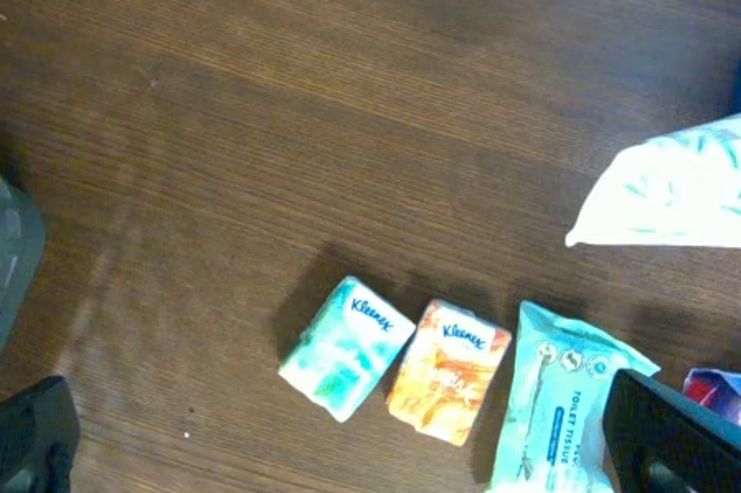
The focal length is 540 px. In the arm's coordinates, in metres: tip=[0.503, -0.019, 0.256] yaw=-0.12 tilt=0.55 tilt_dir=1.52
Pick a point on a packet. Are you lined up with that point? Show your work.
Packet: pixel (360, 330)
Where the gripper would land: (360, 305)
Error right in the image ≈ 0.000 m
Error up in the image ≈ -0.015 m
Image right, in the arm's axes = (cos(yaw), sin(yaw)) = (cos(-0.12), sin(-0.12)) = (0.993, -0.120)
Image up, in the arm's axes = (-sin(yaw), cos(yaw)) = (0.120, 0.993)
Move = error right · image right + error up · image up = 0.000 · (0.993, -0.120) + (-0.015) · (0.120, 0.993) = (-0.002, -0.015) m
Goal = tip + move = (0.503, -0.019) + (-0.002, -0.015) = (0.501, -0.034) m
Length of the move = √((-0.002)² + (-0.015)²) = 0.015 m
Lined up (within 0.02 m)? 0.015 < 0.02, so yes
